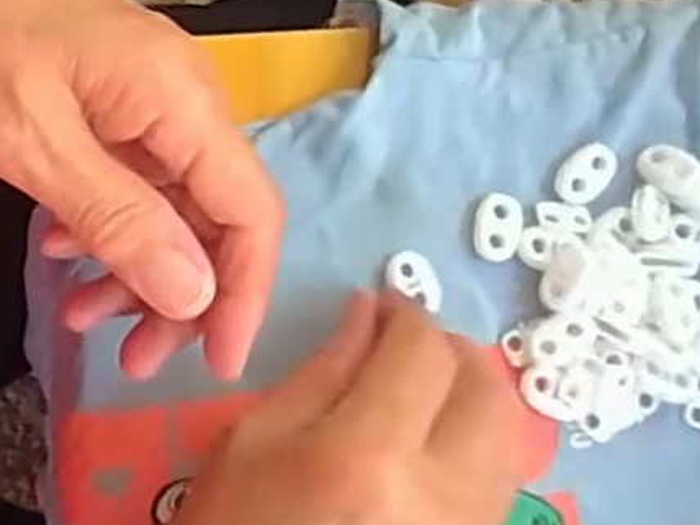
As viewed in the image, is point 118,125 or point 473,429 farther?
point 473,429

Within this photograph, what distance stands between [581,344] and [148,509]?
152 millimetres

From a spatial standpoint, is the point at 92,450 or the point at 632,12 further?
the point at 632,12

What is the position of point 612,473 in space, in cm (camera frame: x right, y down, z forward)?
(8.5, 6.9, 35.0)

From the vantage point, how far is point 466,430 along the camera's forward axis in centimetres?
28.1

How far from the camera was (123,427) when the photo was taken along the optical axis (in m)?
0.320

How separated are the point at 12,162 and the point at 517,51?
191 millimetres

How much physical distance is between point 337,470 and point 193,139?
0.298ft

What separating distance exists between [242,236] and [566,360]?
13.8 cm

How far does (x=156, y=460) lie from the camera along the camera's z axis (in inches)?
12.60

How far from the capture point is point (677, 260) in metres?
0.350

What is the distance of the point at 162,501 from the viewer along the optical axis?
1.048ft

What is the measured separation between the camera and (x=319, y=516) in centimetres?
25.3

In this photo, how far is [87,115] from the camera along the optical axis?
239 mm

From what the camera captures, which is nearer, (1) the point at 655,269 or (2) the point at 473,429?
(2) the point at 473,429

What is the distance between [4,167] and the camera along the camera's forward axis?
0.232m

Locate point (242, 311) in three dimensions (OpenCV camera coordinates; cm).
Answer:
(-2.9, 1.3, 25.9)

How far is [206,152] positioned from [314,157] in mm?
95

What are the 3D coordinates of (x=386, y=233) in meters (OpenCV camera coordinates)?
(0.011, -0.010, 0.345)

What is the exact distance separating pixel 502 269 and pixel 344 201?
2.30 inches

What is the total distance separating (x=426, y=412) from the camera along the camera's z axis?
27.1cm

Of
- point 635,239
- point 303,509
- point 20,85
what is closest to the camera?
point 20,85

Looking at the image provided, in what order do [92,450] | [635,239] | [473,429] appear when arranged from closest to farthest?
[473,429], [92,450], [635,239]
